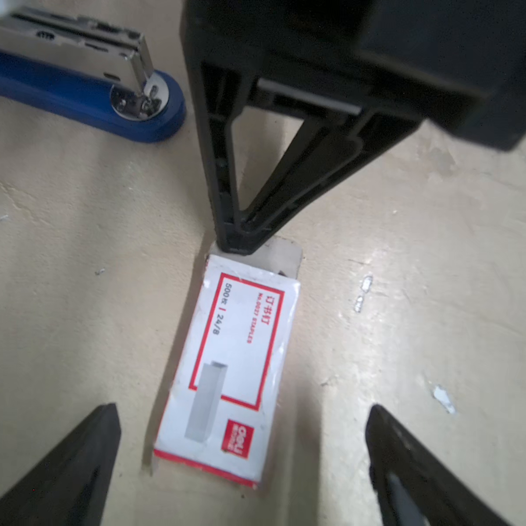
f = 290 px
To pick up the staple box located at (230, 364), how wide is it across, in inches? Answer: Looks like 1.5in.
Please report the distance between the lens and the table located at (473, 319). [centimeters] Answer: 13.0cm from the camera.
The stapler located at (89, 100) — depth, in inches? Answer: 5.6in, roughly.
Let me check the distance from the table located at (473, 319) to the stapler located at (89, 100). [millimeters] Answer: Somewhere around 202mm.
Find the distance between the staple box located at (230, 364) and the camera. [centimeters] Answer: 11.1cm.
